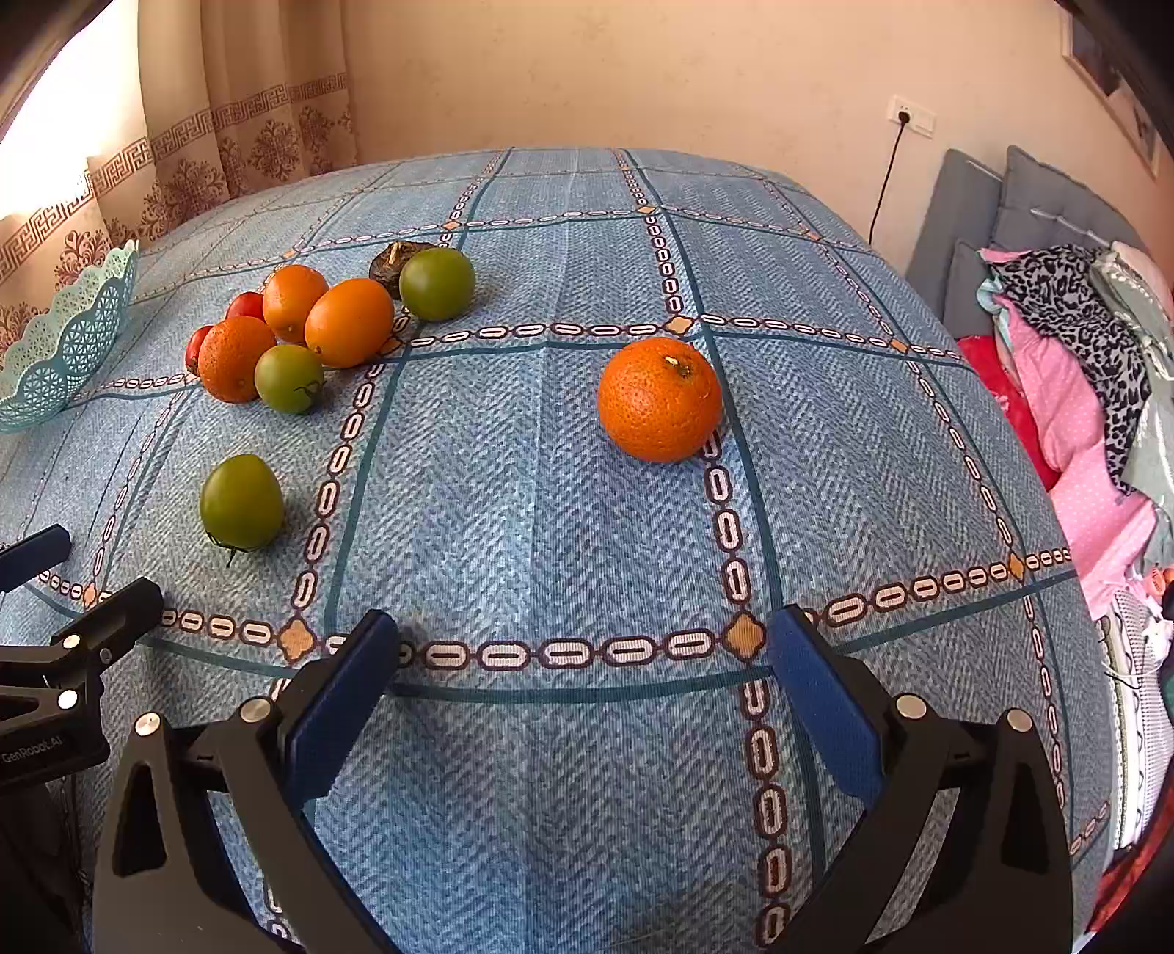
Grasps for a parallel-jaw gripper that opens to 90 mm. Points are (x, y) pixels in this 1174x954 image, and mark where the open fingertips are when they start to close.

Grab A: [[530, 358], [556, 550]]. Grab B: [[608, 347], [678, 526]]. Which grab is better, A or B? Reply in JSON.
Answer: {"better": "B", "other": "misses"}

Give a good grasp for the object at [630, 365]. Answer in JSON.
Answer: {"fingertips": [[564, 403], [746, 436]]}

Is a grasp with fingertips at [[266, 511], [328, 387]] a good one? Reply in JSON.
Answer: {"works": false, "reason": "finger_hits_object"}

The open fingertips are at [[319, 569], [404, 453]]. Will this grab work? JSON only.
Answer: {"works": false, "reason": "misses"}

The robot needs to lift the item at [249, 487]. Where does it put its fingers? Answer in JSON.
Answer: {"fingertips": [[221, 576], [296, 470]]}

